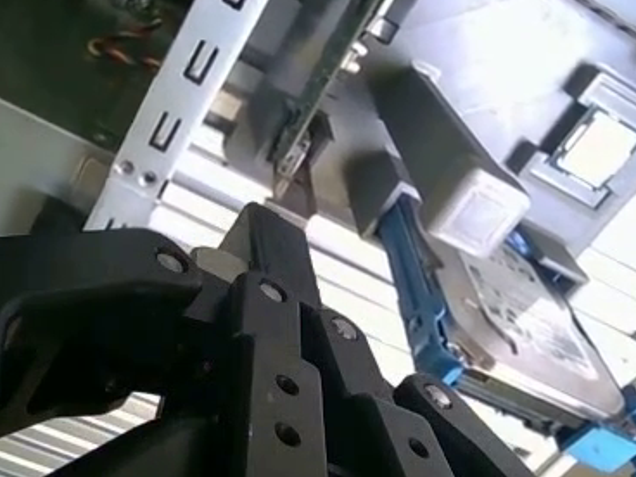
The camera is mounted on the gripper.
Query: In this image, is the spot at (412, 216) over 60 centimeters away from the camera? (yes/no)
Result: no
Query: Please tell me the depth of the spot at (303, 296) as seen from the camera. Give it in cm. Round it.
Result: 13 centimeters from the camera.
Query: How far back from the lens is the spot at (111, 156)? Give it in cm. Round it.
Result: Close to 20 centimeters.
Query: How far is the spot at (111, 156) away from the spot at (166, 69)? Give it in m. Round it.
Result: I'd say 0.04 meters.
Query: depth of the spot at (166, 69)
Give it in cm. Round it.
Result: About 18 centimeters from the camera.
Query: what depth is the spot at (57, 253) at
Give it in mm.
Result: Estimated at 97 millimeters.
